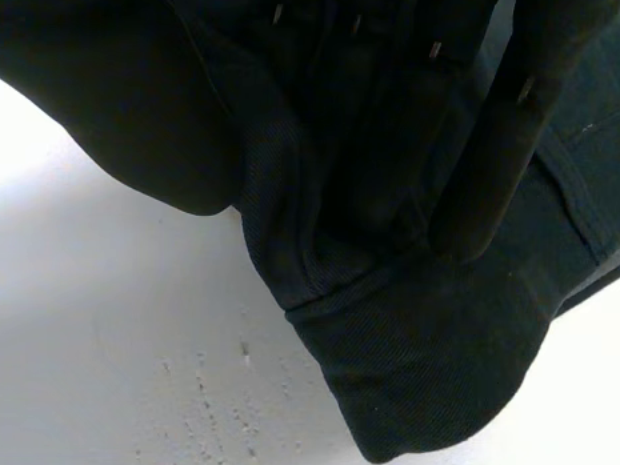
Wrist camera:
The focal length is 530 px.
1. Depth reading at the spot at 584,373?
~169 mm.
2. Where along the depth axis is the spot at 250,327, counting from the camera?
~138 mm.
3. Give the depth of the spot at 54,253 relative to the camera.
~129 mm.
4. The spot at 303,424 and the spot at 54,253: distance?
~77 mm.
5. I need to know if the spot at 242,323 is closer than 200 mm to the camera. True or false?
True.
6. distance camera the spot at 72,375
~126 mm.
